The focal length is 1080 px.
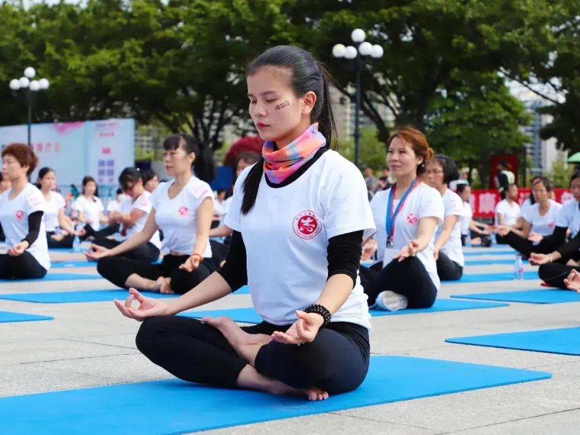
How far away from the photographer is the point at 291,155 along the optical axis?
4274 millimetres

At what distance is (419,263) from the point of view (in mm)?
8433

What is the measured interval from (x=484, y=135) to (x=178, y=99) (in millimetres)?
10451

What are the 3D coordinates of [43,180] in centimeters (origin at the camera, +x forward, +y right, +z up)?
(1530, -349, 53)

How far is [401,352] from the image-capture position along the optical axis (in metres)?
5.89

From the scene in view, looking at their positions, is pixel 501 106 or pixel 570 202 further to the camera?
pixel 501 106

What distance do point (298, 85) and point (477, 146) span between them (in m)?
29.2

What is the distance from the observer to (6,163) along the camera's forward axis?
422 inches

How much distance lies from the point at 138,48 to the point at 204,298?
3377 centimetres

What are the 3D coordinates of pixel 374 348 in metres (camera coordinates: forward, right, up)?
(6.02, 0.47, -0.73)

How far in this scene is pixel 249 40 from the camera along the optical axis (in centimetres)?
3252

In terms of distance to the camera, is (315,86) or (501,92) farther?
(501,92)

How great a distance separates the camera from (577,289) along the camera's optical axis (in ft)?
21.3

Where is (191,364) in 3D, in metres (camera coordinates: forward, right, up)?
(4.50, -0.41, -0.61)

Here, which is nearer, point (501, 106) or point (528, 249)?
point (528, 249)

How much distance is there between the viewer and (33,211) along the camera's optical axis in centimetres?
1098

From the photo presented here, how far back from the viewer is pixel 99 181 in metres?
30.9

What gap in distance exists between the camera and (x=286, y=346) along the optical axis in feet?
13.4

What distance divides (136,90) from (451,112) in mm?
11871

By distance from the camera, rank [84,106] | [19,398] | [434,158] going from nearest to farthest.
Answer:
[19,398]
[434,158]
[84,106]

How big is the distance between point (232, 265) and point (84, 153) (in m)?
27.9

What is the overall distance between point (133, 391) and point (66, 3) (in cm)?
3863

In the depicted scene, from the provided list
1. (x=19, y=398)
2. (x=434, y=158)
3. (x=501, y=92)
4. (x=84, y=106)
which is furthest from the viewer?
(x=84, y=106)
